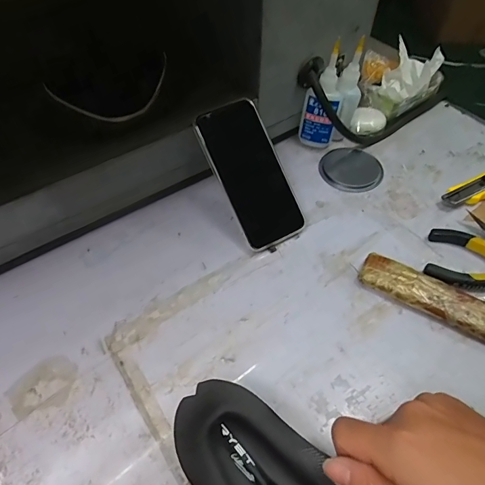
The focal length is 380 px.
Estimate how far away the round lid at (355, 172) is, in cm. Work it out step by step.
Edge pixels: (318, 169), (383, 169)
Real size: about 8.6 cm
Size in pixels = 383 - 318 = 65 px
Distance from the camera = focal length * real size / size in pixels = 380 * 8.6 / 65 = 50.3 cm
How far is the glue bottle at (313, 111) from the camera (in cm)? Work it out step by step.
Edge pixels: (338, 38), (311, 147)
Real size: about 14.6 cm
Size in pixels = sqrt((338 - 311)^2 + (147 - 38)^2) = 112 px
Distance from the camera = focal length * real size / size in pixels = 380 * 14.6 / 112 = 49.5 cm
